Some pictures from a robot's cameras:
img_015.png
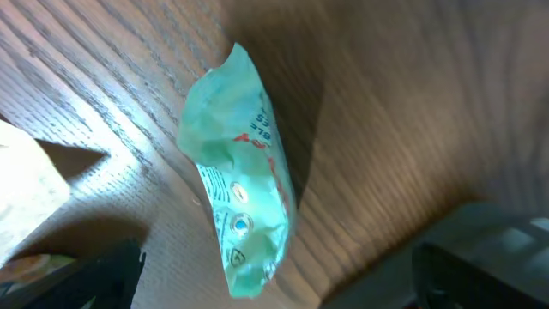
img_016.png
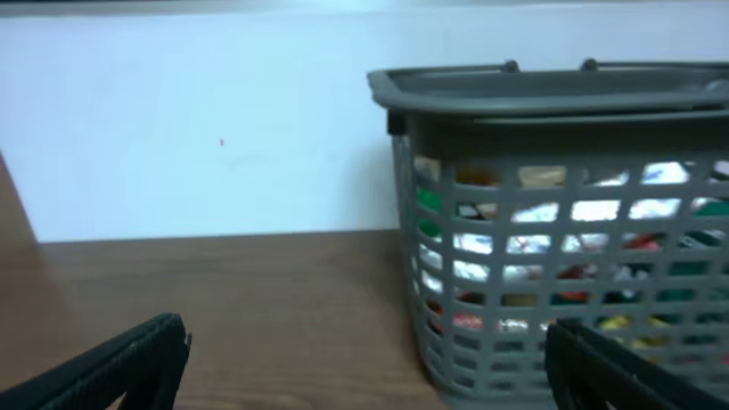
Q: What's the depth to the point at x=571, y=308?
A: 0.260 m
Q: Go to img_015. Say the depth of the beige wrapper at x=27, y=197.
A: 0.140 m
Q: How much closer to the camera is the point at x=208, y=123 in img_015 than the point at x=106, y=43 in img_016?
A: 0.410 m
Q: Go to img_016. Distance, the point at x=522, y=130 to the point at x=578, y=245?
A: 0.094 m
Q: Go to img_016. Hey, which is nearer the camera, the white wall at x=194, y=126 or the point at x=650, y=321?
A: the point at x=650, y=321
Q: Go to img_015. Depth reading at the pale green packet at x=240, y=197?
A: 0.147 m
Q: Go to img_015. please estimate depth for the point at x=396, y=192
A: 0.211 m
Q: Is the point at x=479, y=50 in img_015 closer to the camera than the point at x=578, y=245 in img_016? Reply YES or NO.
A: YES
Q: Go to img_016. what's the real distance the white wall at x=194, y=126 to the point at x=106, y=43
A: 0.157 m
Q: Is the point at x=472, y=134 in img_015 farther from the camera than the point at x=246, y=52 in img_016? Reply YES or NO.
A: NO
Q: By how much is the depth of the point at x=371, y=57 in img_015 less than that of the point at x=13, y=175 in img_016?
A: 0.429 m
